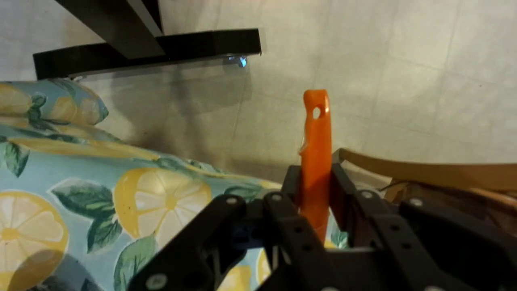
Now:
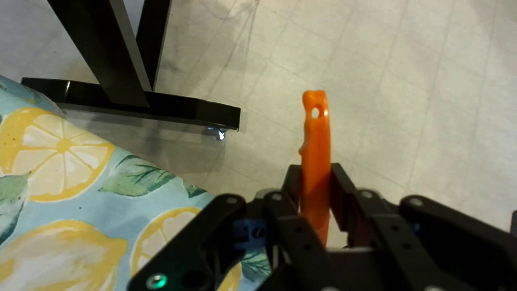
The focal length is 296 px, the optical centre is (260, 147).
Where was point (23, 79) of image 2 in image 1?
[35, 56]
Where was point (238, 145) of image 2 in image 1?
[263, 66]
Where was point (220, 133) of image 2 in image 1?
[242, 59]
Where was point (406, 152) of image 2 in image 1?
[444, 29]
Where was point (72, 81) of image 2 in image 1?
[80, 47]
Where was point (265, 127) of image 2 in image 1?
[286, 40]
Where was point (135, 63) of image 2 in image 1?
[143, 20]
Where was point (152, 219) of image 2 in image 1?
hidden
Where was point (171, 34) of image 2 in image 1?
out of view
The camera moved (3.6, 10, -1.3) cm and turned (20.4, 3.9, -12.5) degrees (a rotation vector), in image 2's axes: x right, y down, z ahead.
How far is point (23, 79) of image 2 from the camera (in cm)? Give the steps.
Same point in image 1: (35, 56)
Lens distortion: small
Without the rotation = (35, 56) rotated by (-20.4, -3.9, 12.5) degrees = (33, 114)
Parallax in y = 114 - 79 = 35 px
Pixels from centre = 114 - 147 = -33 px
Depth = (focal length × move down - pixels from centre × move ahead) / parallax = (296 × 10 - (-33) × (-1.3)) / 35 = (2960 - 42.9) / 35 = 2917.1 / 35 = 83.3 cm
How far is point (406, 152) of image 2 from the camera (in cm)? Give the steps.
Same point in image 1: (444, 29)
Lens distortion: small
Without the rotation = (444, 29) rotated by (-20.4, -3.9, 12.5) degrees = (417, 178)
Parallax in y = 178 - 152 = 26 px
Pixels from centre = 178 - 147 = 31 px
Depth = (focal length × move down - pixels from centre × move ahead) / parallax = (296 × 10 - 31 × (-1.3)) / 26 = (2960 - (-40.3)) / 26 = 3000.3 / 26 = 115.4 cm
